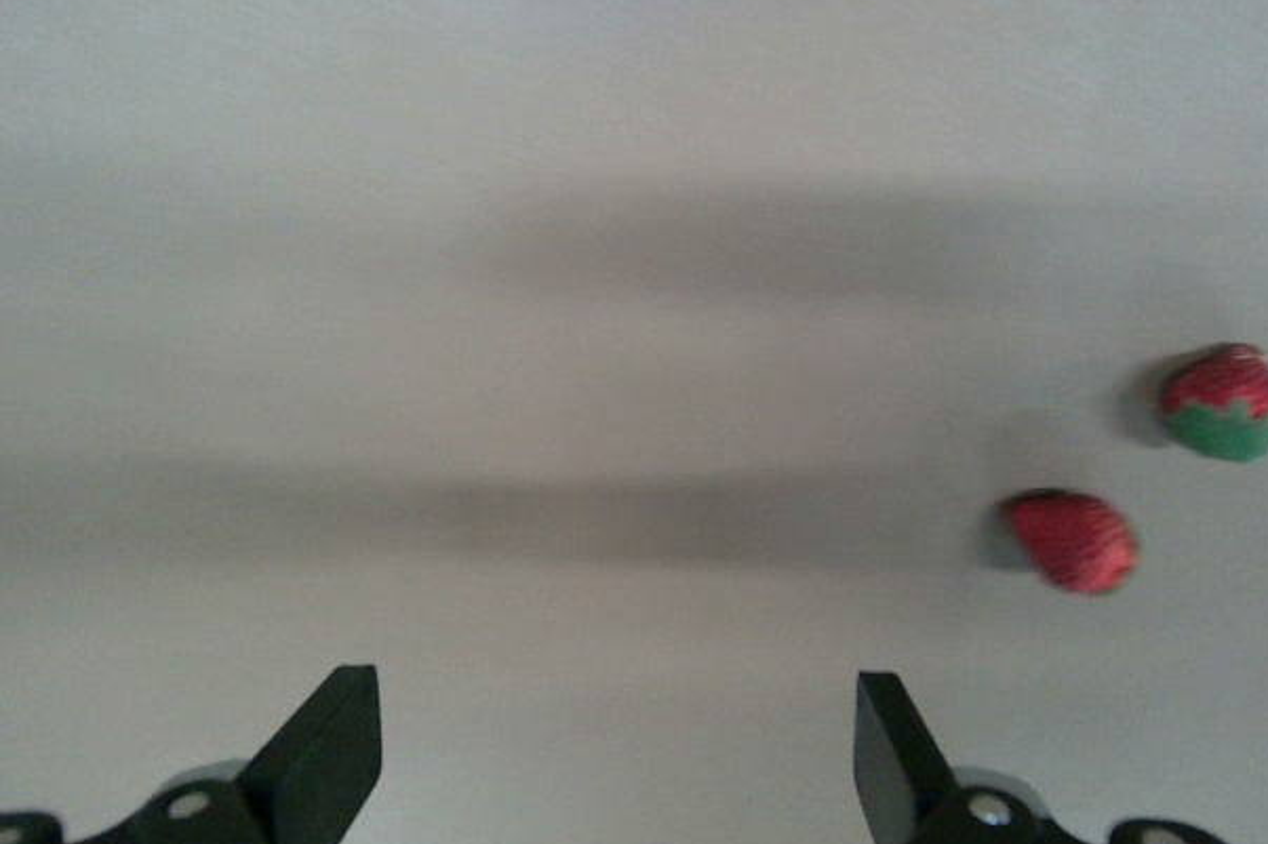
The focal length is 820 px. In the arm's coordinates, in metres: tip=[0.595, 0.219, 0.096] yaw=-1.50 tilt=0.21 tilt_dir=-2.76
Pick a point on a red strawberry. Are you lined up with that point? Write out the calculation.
Red strawberry: at (1079, 539)
Spot straight below the gripper: (621, 477)
Gap right in the picture ~ 0.146 m
Gap up in the picture ~ -0.020 m
Picture right, in the arm's axes = (cos(yaw), sin(yaw)) = (cos(-1.50), sin(-1.50)) = (0.071, -0.997)
Picture up, in the arm's axes = (-sin(yaw), cos(yaw)) = (0.997, 0.071)
Move = gap right * picture right + gap up * picture up = 0.146 * (0.071, -0.997) + (-0.020) * (0.997, 0.071) = (-0.010, -0.147) m
New position = tip + move = (0.595, 0.219) + (-0.010, -0.147) = (0.585, 0.072) m
Length of the move = sqrt((-0.010)**2 + (-0.147)**2) = 0.147 m
Lined up (within 0.02 m)? 0.147 >= 0.02, so no
